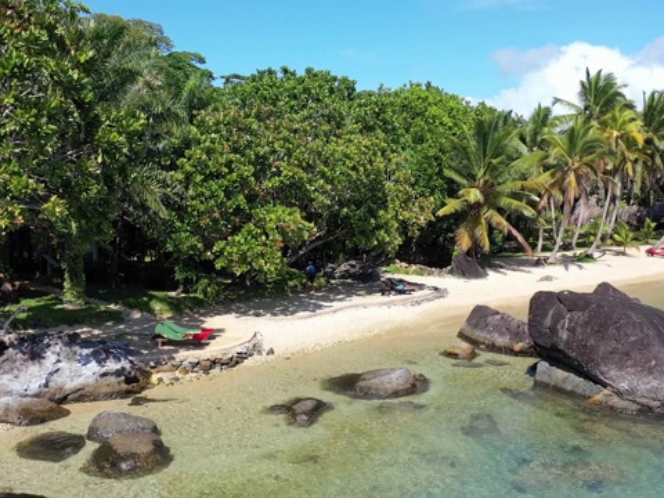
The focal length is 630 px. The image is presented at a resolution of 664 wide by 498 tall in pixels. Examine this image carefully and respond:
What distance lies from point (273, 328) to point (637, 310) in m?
11.9

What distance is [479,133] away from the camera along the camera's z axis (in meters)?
33.1

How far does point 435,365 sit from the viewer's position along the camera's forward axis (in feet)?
64.3

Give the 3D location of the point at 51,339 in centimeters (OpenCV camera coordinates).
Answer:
(-746, 242, 1707)

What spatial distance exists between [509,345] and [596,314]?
15.7 ft

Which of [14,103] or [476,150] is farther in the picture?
[476,150]

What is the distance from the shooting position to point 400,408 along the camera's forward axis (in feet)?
52.3

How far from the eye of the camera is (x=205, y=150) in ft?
73.7

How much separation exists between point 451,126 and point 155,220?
783 inches

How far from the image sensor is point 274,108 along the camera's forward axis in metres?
29.5

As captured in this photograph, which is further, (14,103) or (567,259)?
(567,259)

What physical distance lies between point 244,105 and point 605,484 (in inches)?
944

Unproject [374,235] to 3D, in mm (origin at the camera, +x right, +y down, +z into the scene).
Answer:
(1772, -550, 26362)

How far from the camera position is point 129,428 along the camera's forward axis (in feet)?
45.9

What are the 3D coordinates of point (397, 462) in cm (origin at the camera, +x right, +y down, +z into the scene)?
(136, 440, 1295)

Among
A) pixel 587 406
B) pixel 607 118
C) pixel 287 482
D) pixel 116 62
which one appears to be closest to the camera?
pixel 287 482

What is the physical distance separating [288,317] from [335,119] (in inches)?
410

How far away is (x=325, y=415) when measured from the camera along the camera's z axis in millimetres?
15388

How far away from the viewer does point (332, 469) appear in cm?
1265

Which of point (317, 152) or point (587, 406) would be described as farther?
point (317, 152)

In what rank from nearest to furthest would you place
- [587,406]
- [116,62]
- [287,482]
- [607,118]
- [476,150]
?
[287,482], [587,406], [116,62], [476,150], [607,118]

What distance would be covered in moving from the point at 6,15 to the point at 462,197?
77.9 feet

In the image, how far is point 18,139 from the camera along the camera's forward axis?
576 inches
